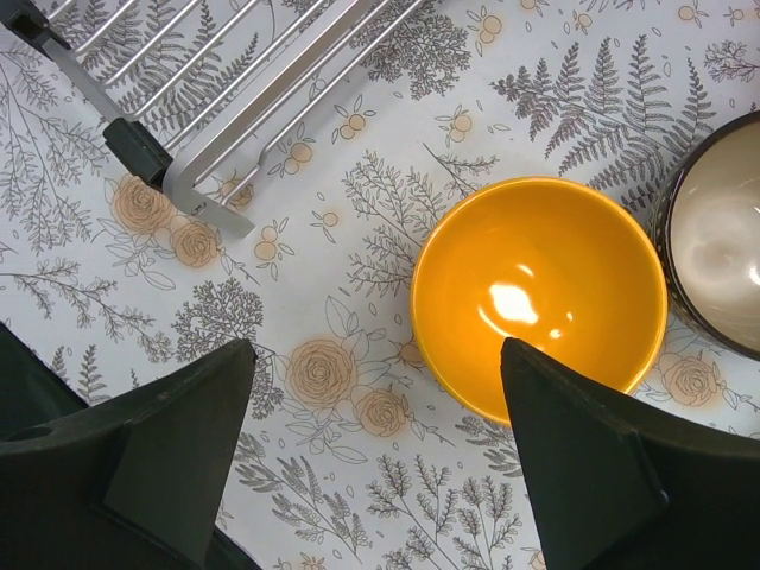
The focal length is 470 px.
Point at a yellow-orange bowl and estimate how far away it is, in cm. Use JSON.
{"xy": [540, 298], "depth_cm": 24.8}
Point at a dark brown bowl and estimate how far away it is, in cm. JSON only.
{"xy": [724, 238], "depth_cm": 25.4}
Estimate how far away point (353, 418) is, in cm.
26.5
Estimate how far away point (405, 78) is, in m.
0.268
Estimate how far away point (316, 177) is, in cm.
27.0
